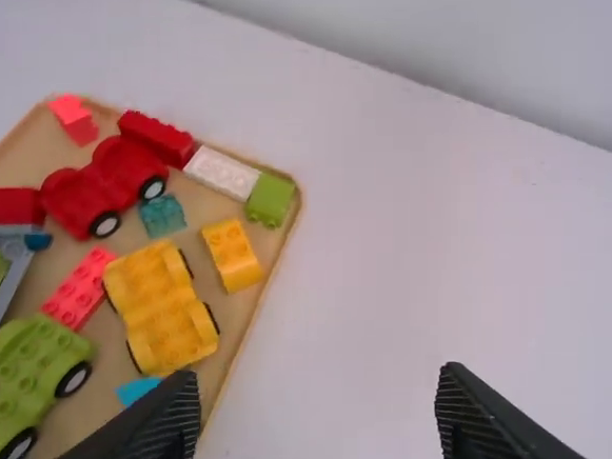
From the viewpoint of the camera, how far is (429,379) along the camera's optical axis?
0.323m

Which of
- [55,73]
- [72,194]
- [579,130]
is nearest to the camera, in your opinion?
[72,194]

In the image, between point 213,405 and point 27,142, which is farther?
point 27,142

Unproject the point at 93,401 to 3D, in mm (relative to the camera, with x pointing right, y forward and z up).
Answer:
(-151, 290, -122)

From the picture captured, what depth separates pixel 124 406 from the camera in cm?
29.1

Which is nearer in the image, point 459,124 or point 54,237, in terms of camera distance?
point 54,237

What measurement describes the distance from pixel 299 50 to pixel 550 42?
26.7cm

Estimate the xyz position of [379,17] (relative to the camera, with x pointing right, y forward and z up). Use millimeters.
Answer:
(82, 458, 236)

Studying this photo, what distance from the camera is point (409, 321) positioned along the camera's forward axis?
344 millimetres

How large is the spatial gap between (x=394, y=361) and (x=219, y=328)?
14.2 cm

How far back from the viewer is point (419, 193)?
0.407 metres

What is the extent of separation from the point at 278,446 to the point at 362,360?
0.295ft

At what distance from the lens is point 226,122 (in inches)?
16.64

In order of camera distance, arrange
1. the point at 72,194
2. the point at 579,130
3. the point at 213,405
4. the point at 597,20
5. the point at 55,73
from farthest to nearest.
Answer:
1. the point at 579,130
2. the point at 55,73
3. the point at 597,20
4. the point at 72,194
5. the point at 213,405

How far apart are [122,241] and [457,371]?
32.4 cm

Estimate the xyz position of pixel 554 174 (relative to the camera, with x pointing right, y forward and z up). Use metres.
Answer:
(0.271, 0.439, 0.060)

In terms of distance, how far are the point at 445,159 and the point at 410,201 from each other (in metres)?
0.071

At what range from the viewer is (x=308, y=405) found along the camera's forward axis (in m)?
0.305

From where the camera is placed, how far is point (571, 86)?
0.441 metres

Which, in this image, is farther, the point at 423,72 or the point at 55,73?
the point at 423,72

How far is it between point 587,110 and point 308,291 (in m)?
0.384

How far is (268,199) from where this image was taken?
0.354 m

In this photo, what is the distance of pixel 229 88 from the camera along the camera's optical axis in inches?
17.50
